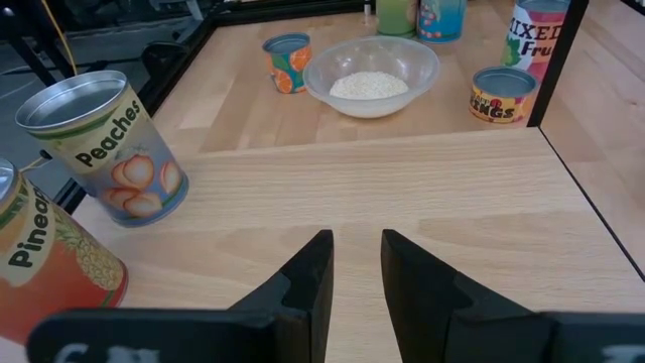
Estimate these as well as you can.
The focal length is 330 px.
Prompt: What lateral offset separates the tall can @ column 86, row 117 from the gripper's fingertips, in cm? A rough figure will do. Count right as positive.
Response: -15

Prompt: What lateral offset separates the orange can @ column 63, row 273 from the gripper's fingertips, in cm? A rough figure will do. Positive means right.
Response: -15

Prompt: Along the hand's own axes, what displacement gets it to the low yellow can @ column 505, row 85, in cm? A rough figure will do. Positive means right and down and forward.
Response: [18, -4, 27]

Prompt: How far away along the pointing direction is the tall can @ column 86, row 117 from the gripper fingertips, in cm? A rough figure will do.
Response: 10

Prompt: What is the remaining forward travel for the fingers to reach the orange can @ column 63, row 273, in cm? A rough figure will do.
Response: 5

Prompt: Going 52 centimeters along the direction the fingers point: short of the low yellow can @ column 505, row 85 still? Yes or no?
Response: no

